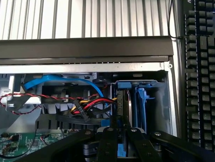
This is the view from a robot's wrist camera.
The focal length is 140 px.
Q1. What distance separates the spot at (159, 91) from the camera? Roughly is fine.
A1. Estimated at 20 cm.

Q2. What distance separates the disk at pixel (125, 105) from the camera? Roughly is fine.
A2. Estimated at 17 cm.

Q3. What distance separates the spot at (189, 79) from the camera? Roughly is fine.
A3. Estimated at 30 cm.

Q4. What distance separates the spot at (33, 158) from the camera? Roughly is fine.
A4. Estimated at 7 cm.

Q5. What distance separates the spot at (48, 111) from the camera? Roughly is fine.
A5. Estimated at 23 cm.

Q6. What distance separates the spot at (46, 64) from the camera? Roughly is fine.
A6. Estimated at 17 cm.

